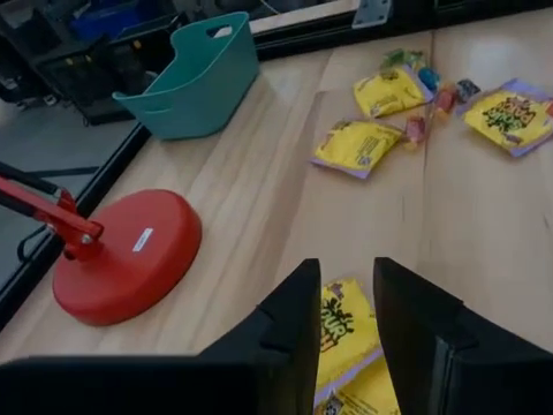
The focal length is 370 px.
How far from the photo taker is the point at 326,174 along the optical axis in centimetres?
36.7

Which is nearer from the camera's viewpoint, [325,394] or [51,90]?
[325,394]

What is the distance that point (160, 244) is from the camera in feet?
1.131

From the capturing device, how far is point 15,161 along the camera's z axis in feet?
9.558

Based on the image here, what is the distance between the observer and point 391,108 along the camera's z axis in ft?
1.283

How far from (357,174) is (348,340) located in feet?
0.523

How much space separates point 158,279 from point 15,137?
11.942 feet

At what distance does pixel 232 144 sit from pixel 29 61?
132.93 inches

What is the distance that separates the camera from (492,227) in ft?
0.860

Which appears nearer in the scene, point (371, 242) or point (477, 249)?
point (477, 249)

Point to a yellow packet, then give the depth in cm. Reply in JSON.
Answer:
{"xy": [339, 329], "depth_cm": 23.8}

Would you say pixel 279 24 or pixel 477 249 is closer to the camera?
pixel 477 249

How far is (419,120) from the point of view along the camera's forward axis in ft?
1.175

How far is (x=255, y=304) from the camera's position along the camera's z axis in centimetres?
29.5

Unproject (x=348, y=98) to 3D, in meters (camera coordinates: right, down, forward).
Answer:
(0.087, -0.132, 0.446)

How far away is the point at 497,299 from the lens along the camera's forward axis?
0.227 m

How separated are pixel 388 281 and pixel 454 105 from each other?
0.341 m

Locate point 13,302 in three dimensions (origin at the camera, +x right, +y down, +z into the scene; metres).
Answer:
(-0.265, 0.096, 0.396)
